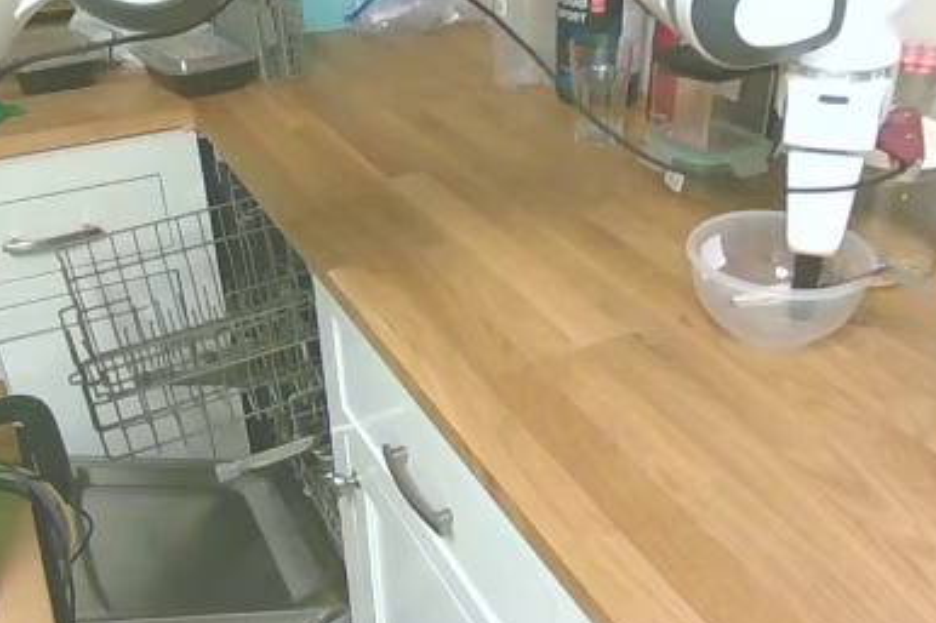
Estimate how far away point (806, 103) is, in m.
0.68
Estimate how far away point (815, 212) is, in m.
0.68
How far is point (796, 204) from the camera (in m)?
0.68
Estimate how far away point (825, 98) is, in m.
0.68
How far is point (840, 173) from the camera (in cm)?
66.3
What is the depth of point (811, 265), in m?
0.76
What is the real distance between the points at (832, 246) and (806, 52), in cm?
14.0
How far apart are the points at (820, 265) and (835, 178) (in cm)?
10.9
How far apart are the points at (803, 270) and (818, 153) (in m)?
0.12
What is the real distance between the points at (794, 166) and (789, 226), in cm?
4.5
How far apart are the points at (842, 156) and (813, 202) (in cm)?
3.7
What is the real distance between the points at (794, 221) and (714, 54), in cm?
13.6
